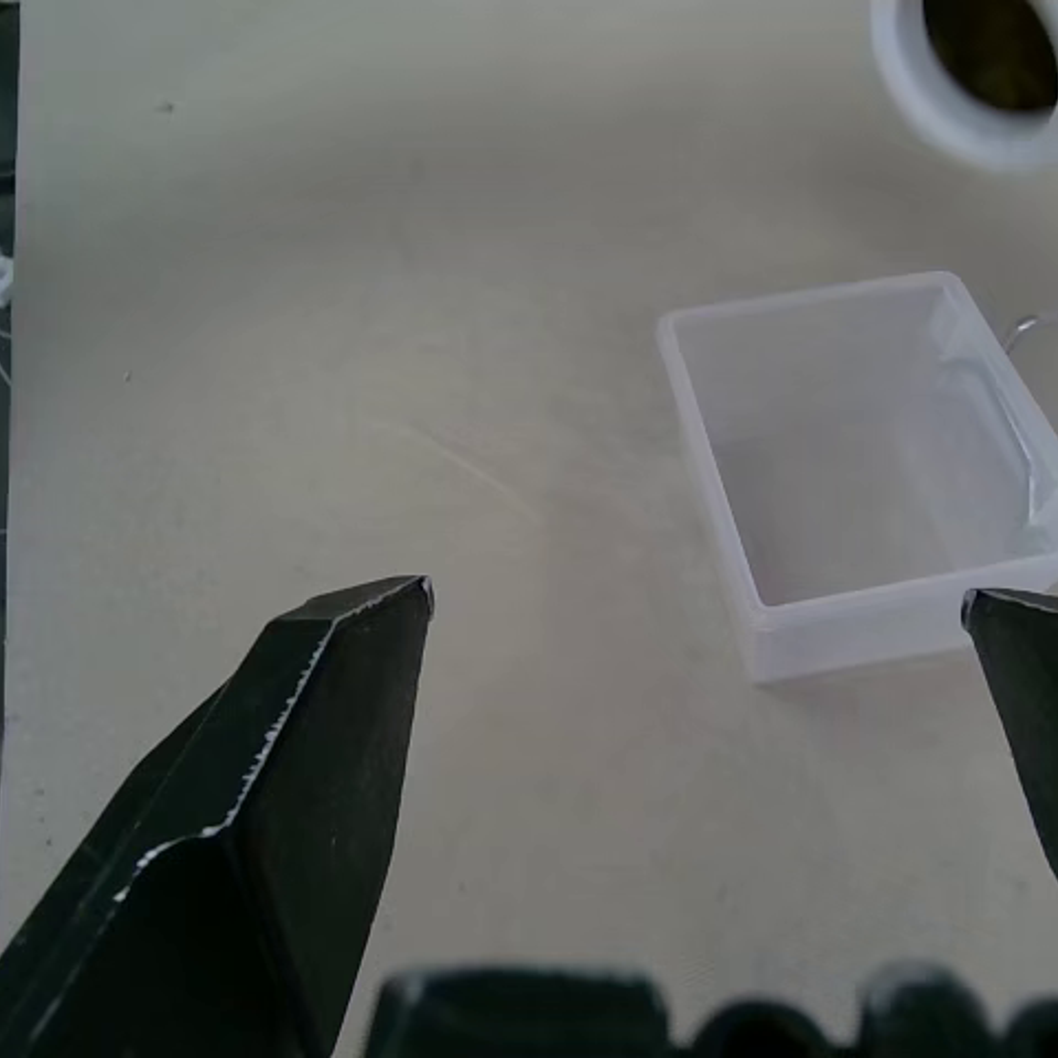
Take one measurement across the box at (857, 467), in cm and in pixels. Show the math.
Actual size ≈ 8.3 cm
Opposite edges: (703, 512), (1042, 415)
Size in pixels = sqrt((1042 - 703)^2 + (512 - 415)^2) = 353 px
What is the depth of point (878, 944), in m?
0.154
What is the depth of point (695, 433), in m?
0.210
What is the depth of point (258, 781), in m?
0.060
